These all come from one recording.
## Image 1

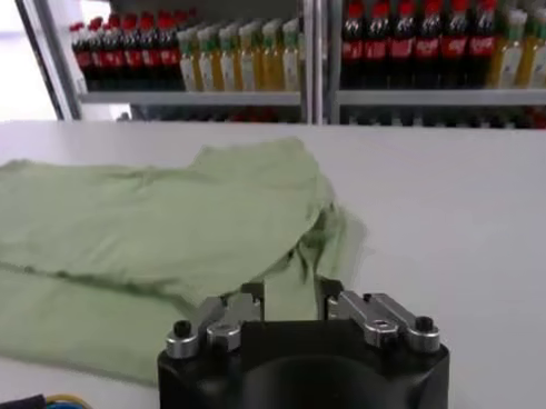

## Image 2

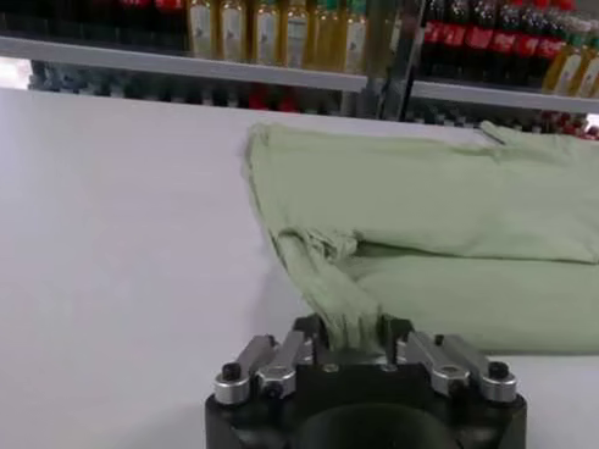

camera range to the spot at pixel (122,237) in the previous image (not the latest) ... 41.6 centimetres
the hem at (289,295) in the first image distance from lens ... 32.4 centimetres
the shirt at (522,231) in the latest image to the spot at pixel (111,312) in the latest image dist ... 32.1 centimetres
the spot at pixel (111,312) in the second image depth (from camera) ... 22.5 centimetres
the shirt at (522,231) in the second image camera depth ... 33.8 centimetres
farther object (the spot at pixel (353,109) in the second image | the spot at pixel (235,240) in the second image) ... the spot at pixel (353,109) in the second image
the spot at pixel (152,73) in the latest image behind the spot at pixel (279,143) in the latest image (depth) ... 70.5 centimetres
